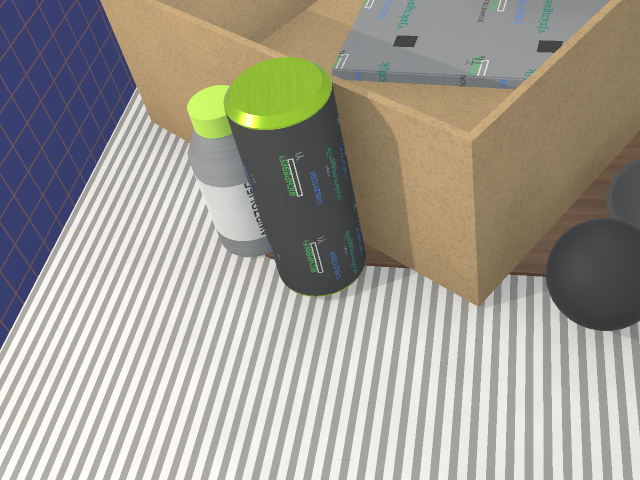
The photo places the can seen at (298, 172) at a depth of 0.38 m.
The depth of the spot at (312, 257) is 0.43 m.
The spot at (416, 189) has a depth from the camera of 0.40 m.
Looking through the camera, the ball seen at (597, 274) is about 0.37 m away.
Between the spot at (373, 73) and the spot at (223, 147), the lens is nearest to the spot at (223, 147).
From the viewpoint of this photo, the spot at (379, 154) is 0.41 m away.
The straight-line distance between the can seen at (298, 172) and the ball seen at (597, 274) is 0.15 m.
